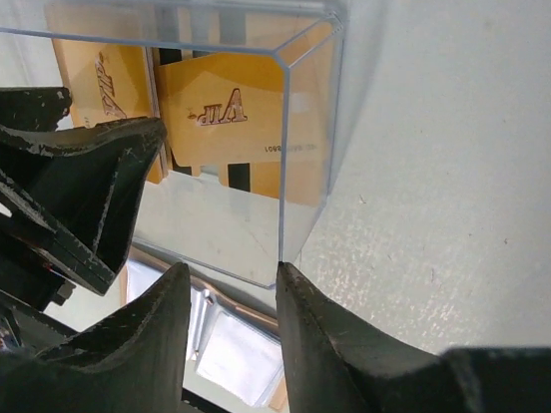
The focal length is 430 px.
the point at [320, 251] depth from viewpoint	23.6 cm
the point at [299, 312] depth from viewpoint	9.8 cm
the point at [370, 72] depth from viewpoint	17.6 cm
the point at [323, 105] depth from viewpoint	18.8 cm
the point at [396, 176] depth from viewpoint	19.6 cm
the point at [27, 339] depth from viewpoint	49.9 cm
